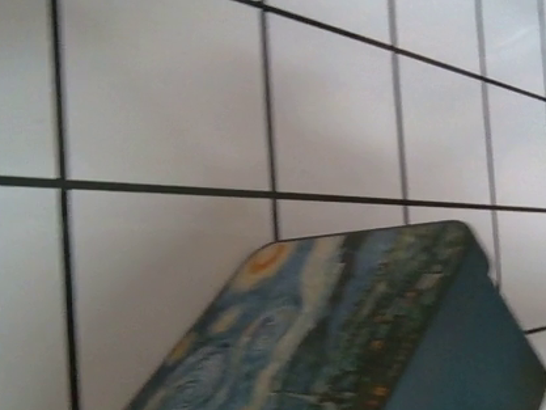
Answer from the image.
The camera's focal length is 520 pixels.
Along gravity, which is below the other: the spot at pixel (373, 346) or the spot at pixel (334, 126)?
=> The spot at pixel (334, 126)
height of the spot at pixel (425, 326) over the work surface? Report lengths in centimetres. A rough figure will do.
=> 13 cm
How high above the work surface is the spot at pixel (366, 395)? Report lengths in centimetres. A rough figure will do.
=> 12 cm
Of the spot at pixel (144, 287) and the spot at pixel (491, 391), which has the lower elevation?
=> The spot at pixel (144, 287)
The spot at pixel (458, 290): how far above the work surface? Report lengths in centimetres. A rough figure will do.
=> 13 cm
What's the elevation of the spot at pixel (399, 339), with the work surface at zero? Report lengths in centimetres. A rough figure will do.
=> 12 cm
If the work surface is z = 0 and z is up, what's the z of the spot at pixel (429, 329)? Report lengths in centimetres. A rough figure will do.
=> 13 cm
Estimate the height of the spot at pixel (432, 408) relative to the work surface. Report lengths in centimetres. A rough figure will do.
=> 13 cm
